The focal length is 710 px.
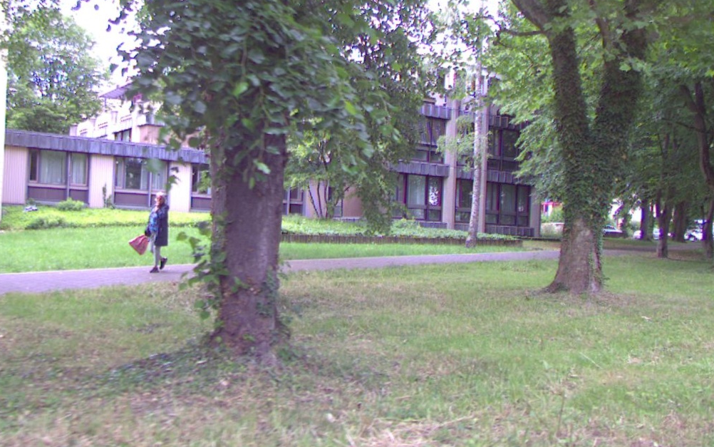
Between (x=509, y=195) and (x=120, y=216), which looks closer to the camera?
(x=120, y=216)

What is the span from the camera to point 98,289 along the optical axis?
1108 centimetres

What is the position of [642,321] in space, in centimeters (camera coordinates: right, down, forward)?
(384, 131, 1071)

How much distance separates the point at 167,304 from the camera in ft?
34.1

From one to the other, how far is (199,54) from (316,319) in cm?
539

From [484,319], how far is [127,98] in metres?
6.10

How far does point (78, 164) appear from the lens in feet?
108

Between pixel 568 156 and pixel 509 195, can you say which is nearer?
pixel 568 156

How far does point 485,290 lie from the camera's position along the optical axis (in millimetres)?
14232

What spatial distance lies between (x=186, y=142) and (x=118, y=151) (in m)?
29.1

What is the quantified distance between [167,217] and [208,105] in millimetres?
10765

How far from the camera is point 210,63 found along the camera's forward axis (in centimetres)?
526

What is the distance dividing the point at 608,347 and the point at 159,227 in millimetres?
9446

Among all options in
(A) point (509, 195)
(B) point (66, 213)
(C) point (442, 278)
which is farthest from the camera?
(A) point (509, 195)

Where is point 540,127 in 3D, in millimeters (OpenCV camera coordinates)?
(5823, -3024, 24602)

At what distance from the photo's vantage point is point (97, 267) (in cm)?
1469

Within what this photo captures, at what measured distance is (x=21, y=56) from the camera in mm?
11247

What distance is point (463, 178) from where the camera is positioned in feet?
140

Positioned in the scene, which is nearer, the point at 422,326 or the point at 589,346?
the point at 589,346

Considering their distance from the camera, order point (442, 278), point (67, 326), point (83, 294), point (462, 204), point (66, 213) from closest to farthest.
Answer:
point (67, 326), point (83, 294), point (442, 278), point (66, 213), point (462, 204)

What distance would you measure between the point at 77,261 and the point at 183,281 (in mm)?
10230

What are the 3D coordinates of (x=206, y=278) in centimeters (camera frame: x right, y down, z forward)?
(-129, 46, 597)

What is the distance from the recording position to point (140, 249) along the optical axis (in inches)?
600
